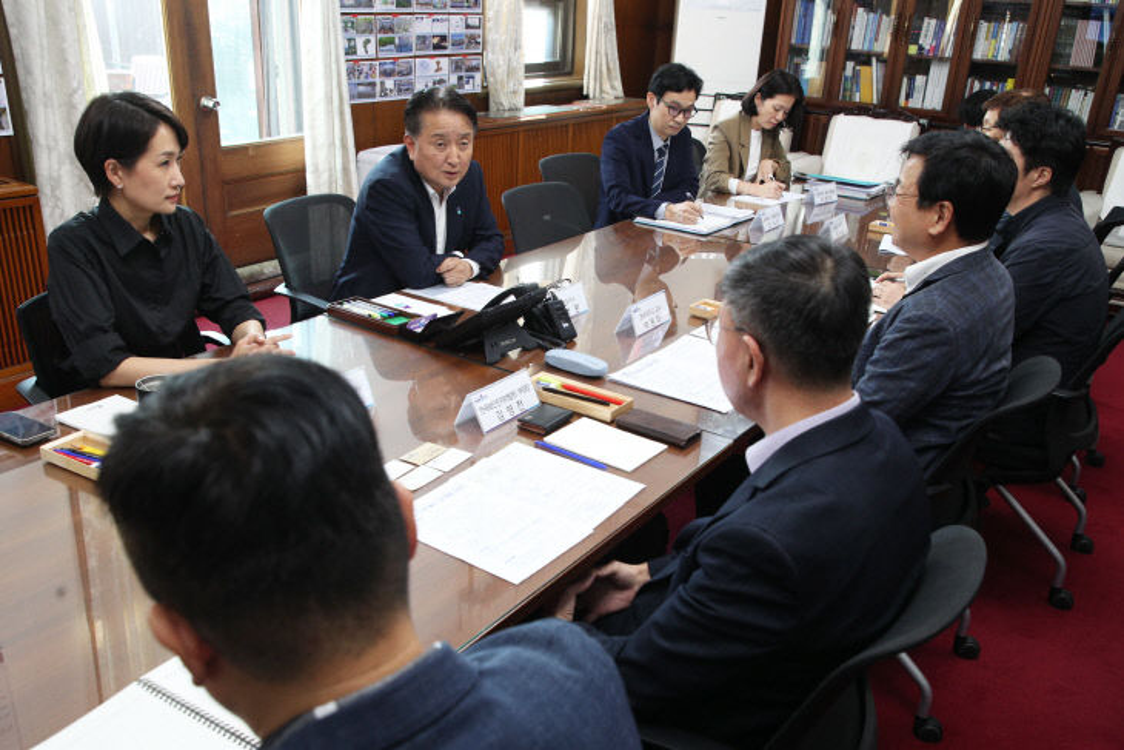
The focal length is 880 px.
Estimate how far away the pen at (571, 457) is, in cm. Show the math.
Edges: (534, 442), (608, 469)
Real size across the line of sight ~ 15.8 cm
Apparent size = sqrt((608 - 534)**2 + (469 - 442)**2) = 79 px
Depth = focal length * real size / apparent size = 880 * 15.8 / 79 = 176.0 cm
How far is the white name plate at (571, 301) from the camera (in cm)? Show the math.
Edges: (562, 281), (585, 314)
Real size across the line of sight ~ 11.8 cm
Apparent size = sqrt((585 - 562)**2 + (314 - 281)**2) = 40 px
Depth = focal length * real size / apparent size = 880 * 11.8 / 40 = 259.6 cm
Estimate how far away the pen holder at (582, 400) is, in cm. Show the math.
Edges: (532, 378), (630, 407)
Real size across the line of sight ~ 23.0 cm
Apparent size = sqrt((630 - 532)**2 + (407 - 378)**2) = 102 px
Depth = focal length * real size / apparent size = 880 * 23.0 / 102 = 198.4 cm
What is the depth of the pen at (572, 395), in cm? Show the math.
Edges: (541, 386), (611, 403)
Real size across the line of sight ~ 16.1 cm
Apparent size = sqrt((611 - 541)**2 + (403 - 386)**2) = 72 px
Depth = focal length * real size / apparent size = 880 * 16.1 / 72 = 196.8 cm
